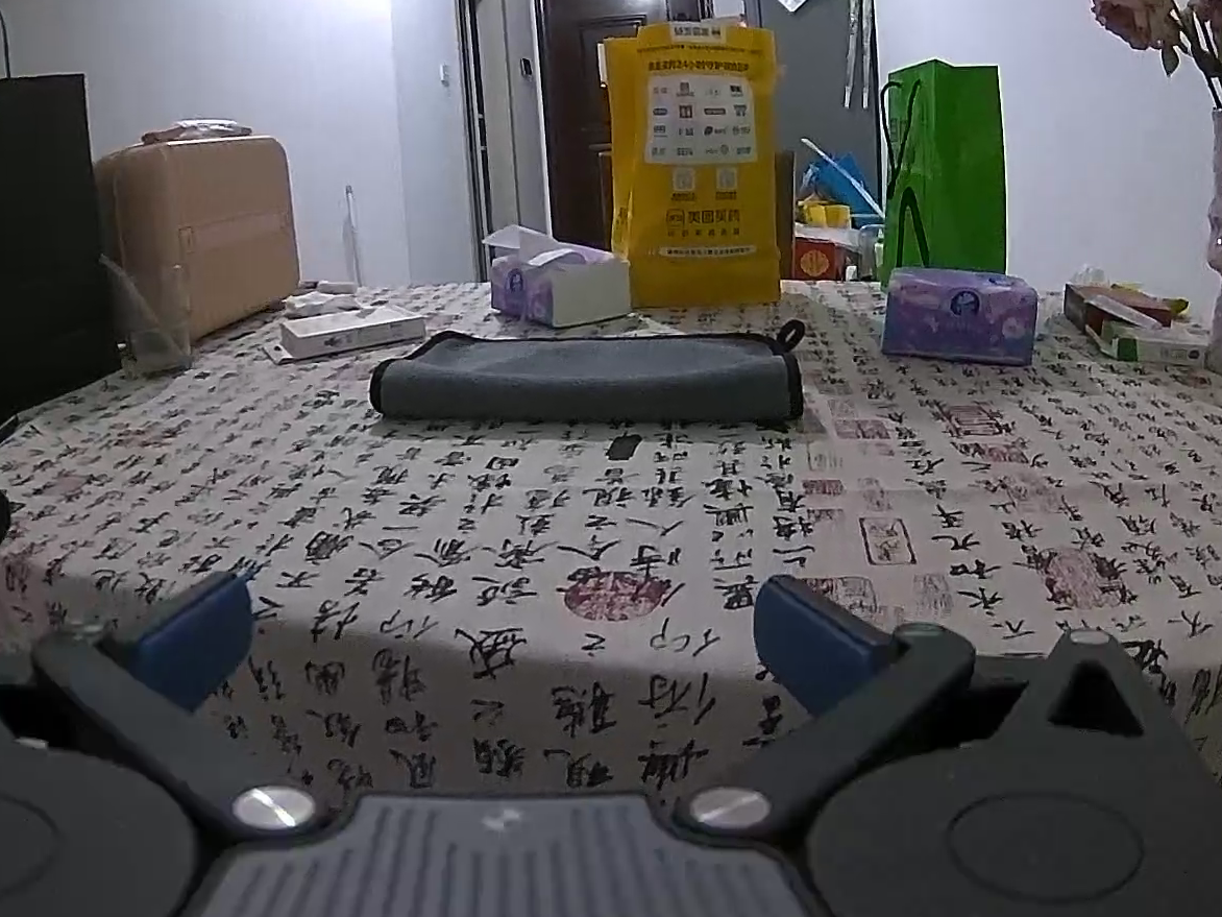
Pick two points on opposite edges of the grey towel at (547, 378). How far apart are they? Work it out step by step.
Actual size ≈ 28.2 cm
Endpoints: (371, 384), (797, 371)
Size in the image = √((797 - 371)² + (384 - 371)²) = 426 px
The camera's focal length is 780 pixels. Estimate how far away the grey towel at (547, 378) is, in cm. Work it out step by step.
Distance from the camera = focal length × actual size / size in the image = 780 × 28.2 / 426 = 51.6 cm
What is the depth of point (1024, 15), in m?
1.139
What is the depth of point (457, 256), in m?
3.719
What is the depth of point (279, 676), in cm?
30.3
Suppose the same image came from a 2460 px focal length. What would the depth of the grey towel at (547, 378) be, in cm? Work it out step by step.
Distance from the camera = focal length × actual size / size in the image = 2460 × 28.2 / 426 = 162.8 cm
